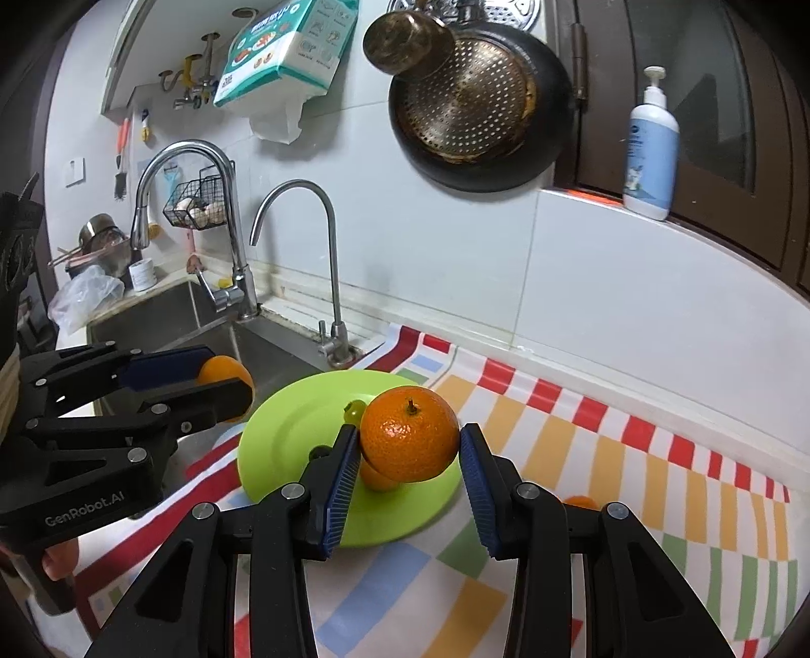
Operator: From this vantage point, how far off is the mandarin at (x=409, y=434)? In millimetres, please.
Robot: Approximately 108 mm.
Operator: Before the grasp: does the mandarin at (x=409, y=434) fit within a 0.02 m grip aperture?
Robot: nope
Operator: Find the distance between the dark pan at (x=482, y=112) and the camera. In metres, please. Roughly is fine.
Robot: The depth is 0.24 m.
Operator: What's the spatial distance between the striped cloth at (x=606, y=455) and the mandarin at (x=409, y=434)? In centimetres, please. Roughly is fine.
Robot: Somewhere around 30 cm.
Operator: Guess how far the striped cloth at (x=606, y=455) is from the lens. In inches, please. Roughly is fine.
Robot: Around 11 in.
